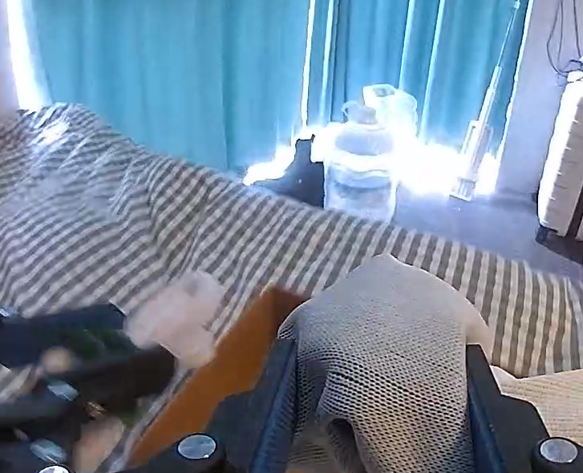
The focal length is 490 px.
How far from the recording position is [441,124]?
2190 millimetres

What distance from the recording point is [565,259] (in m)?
1.695

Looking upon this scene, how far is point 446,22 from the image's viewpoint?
1.947m

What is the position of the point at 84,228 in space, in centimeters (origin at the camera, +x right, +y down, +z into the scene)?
(-25.0, -0.8, 55.9)

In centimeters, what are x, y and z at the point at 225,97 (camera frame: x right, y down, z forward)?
(-24.9, -50.1, 175.0)

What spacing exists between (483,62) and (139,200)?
183.3 centimetres

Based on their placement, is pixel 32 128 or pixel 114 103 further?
pixel 114 103

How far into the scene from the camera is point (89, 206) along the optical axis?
0.612m

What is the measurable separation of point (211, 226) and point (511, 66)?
1804 millimetres

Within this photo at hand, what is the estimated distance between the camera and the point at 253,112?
1.944 meters

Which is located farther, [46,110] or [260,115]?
[260,115]

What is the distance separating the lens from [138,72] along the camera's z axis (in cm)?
134.7

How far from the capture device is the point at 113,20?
3.938 feet

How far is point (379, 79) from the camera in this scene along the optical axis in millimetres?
2236

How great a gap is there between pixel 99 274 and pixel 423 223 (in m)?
1.579

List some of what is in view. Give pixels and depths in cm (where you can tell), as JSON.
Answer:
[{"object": "water jug", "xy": [363, 162]}, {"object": "suitcase", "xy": [580, 162], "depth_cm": 153.5}, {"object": "pale grey knitted sock", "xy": [386, 370], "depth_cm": 10.2}]

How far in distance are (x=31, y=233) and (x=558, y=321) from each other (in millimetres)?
610

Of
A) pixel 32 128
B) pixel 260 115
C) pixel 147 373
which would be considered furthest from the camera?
pixel 260 115
